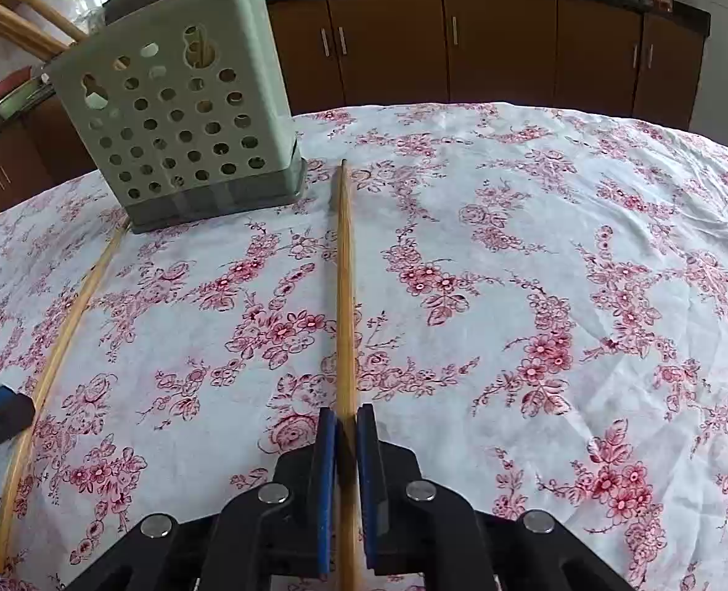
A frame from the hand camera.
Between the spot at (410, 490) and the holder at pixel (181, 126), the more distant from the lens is the holder at pixel (181, 126).
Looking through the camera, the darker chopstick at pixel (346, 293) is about seventeen centimetres away.
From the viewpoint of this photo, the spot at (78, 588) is four centimetres away.
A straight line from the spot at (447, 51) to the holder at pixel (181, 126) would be one hundred twenty-four centimetres long.
